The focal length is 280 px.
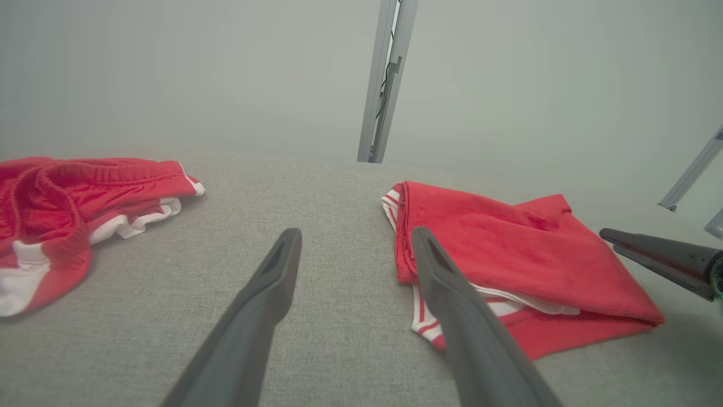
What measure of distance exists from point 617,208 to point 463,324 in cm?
54.3

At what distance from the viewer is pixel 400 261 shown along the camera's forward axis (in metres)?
0.235

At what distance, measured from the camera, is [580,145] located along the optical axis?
75.2 centimetres

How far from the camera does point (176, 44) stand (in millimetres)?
553

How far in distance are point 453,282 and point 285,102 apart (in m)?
0.660

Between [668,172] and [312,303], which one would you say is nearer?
[312,303]

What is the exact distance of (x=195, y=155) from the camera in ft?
1.239

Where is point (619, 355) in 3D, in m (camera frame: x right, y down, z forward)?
(0.194, 0.106, 0.201)

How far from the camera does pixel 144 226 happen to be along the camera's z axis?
22.9 centimetres

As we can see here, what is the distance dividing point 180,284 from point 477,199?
0.848ft

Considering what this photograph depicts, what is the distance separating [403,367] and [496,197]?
29.1 centimetres

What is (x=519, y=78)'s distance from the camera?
65.0 centimetres

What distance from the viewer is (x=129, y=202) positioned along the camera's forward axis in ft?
0.726

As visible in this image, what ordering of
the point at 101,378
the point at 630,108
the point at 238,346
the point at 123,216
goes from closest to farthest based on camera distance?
the point at 238,346 → the point at 101,378 → the point at 123,216 → the point at 630,108

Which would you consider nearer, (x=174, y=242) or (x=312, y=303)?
(x=312, y=303)

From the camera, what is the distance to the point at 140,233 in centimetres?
22.9

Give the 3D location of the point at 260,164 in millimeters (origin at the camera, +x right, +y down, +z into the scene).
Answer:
(-139, -70, 375)

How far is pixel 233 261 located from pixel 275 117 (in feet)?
1.725

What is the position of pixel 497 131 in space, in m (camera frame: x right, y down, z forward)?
(0.353, -0.223, 0.722)

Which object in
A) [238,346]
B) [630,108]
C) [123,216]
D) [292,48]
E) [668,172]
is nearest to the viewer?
[238,346]

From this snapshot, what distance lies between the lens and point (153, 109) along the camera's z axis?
0.622 metres

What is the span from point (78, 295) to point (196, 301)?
7.9cm

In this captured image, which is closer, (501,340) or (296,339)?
(501,340)
